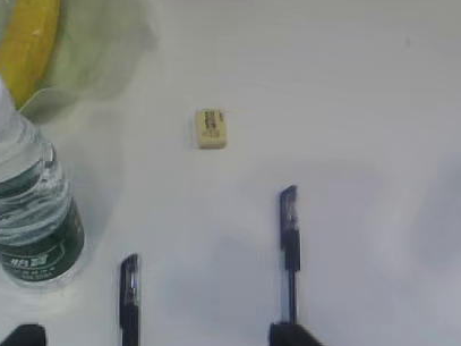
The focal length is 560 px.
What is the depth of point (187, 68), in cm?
48.9
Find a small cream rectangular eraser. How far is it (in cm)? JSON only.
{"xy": [210, 127], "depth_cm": 44.2}
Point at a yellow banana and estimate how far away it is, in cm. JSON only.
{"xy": [28, 24], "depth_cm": 46.4}
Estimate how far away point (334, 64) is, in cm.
48.6
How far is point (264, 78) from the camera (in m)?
0.481
